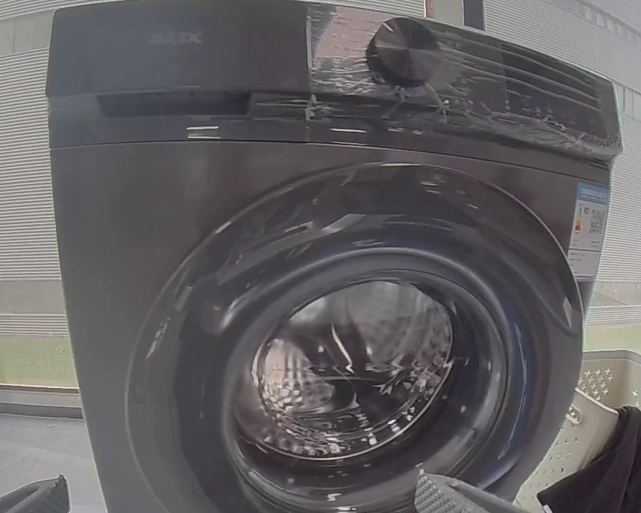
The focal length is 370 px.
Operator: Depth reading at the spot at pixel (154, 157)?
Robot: The camera is 0.266 meters from the spot at pixel (154, 157).
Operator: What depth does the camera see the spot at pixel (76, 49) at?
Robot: Approximately 0.231 meters.
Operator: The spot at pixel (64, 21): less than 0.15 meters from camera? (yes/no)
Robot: No
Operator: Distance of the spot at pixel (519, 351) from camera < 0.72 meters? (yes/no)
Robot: Yes
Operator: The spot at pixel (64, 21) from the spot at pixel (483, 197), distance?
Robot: 0.365 meters
